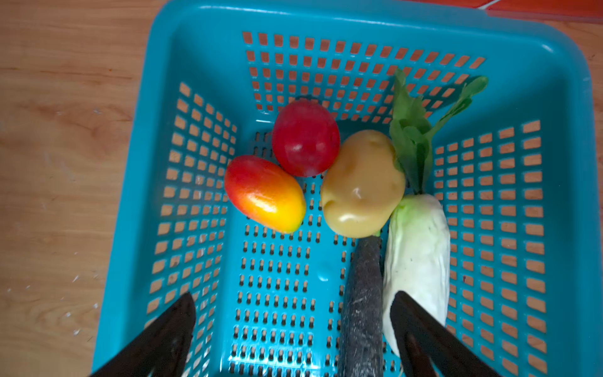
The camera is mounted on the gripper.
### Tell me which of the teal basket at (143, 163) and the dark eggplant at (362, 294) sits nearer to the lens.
the teal basket

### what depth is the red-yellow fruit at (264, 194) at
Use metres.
0.173 metres

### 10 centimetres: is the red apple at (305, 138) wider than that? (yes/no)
no

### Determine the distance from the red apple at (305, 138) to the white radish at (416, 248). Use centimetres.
12.2 centimetres

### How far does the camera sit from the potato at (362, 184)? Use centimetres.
16.9 centimetres

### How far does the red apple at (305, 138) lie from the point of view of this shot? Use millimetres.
164 millimetres

